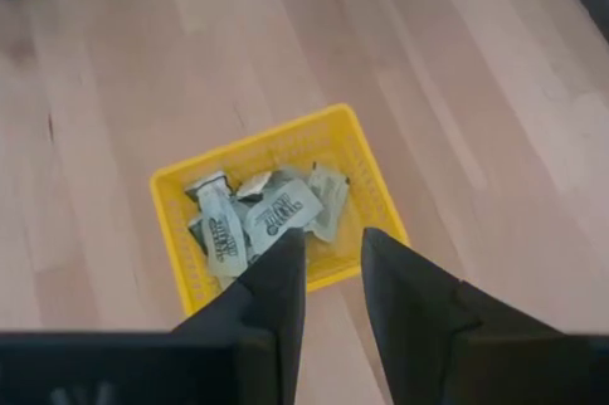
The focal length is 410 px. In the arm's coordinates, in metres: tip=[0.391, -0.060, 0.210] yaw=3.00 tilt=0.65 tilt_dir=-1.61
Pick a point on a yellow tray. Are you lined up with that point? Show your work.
Yellow tray: pixel (321, 137)
Spot straight below the gripper: (323, 278)
Gap right in the image ≈ 0.001 m
Gap up in the image ≈ 0.106 m
Image right, in the arm's axes = (cos(yaw), sin(yaw)) = (cos(3.00), sin(3.00)) = (-0.990, 0.141)
Image up, in the arm's axes = (-sin(yaw), cos(yaw)) = (-0.141, -0.990)
Move = gap right · image right + gap up · image up = 0.001 · (-0.990, 0.141) + 0.106 · (-0.141, -0.990) = (-0.016, -0.105) m
New position = tip + move = (0.391, -0.060) + (-0.016, -0.105) = (0.375, -0.165) m
Distance to move = √((-0.016)² + (-0.105)²) = 0.106 m
Lined up (within 0.02 m)? 0.106 ≥ 0.02, so no
